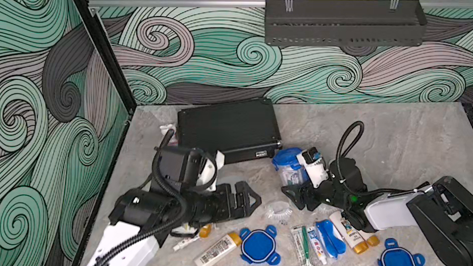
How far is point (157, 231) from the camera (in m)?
0.483
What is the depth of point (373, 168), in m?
1.081
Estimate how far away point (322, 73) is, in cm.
118.7
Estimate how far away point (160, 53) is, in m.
1.125
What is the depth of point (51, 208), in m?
0.873
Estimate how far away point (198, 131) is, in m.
1.088
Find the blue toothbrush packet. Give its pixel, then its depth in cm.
(333, 244), 92.1 cm
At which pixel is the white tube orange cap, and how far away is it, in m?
(233, 240), 0.910 m
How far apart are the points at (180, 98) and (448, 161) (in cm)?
88.4
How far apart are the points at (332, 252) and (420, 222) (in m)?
0.373
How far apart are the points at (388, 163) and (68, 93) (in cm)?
88.9
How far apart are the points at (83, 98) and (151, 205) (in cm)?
65.2
